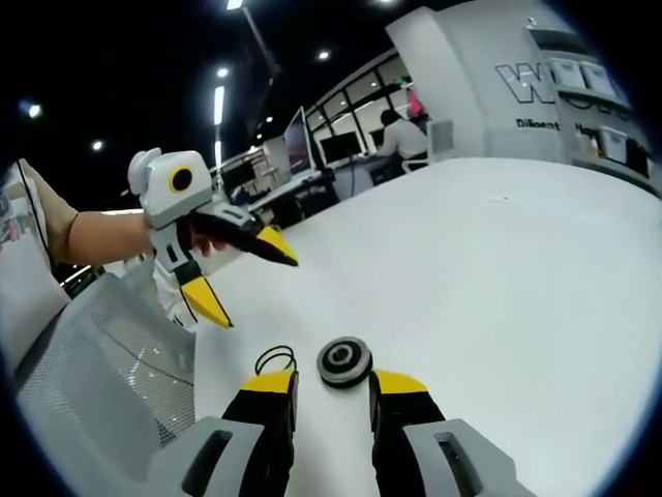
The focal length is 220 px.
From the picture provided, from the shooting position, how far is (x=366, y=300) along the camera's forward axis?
0.232 meters

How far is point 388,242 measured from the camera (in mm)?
333

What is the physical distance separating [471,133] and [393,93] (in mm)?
1747

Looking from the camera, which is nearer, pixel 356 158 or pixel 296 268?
pixel 296 268

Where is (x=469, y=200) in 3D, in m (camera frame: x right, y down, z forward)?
(0.279, -0.131, 0.374)

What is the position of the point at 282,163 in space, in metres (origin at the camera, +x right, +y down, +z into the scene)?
(-1.013, -2.009, 3.953)

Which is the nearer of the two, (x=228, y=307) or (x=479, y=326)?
(x=479, y=326)

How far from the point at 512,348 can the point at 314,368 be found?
0.539 ft

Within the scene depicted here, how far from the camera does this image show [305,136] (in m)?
0.607

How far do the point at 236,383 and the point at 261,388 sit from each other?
12.9cm

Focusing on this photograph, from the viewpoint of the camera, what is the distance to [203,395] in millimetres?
174

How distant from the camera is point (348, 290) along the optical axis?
261mm

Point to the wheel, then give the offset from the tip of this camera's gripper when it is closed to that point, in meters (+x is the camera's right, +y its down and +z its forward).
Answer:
(343, 360), offset (0.003, 0.009, 0.022)

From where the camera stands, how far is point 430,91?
1.469m

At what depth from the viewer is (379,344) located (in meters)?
0.175

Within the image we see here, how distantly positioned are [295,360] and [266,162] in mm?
4419

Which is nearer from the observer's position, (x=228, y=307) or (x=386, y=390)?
(x=386, y=390)

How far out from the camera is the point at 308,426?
0.126 m
